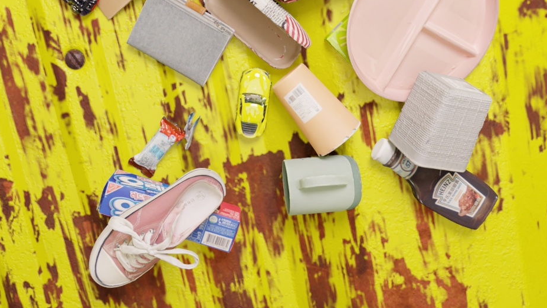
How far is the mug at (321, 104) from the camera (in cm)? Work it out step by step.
Endpoints: (287, 73), (343, 143)
Actual size: about 13.0 cm
Size in pixels = sqrt((343 - 287)^2 + (143 - 73)^2) = 90 px
Focal length: about 540 px
Depth = focal length * actual size / size in pixels = 540 * 13.0 / 90 = 78.0 cm
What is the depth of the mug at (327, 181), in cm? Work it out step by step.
Endpoints: (282, 185), (361, 185)
Actual size: about 11.4 cm
Size in pixels = 361 - 282 = 79 px
Depth = focal length * actual size / size in pixels = 540 * 11.4 / 79 = 77.9 cm
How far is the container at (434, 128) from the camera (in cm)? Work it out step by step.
Endpoints: (457, 78), (421, 167)
Actual size: about 13.5 cm
Size in pixels = sqrt((457 - 421)^2 + (167 - 78)^2) = 96 px
Depth = focal length * actual size / size in pixels = 540 * 13.5 / 96 = 75.9 cm
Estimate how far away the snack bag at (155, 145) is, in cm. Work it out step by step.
Endpoints: (176, 125), (140, 170)
Actual size: about 8.6 cm
Size in pixels = sqrt((176 - 140)^2 + (170 - 125)^2) = 58 px
Depth = focal length * actual size / size in pixels = 540 * 8.6 / 58 = 80.1 cm
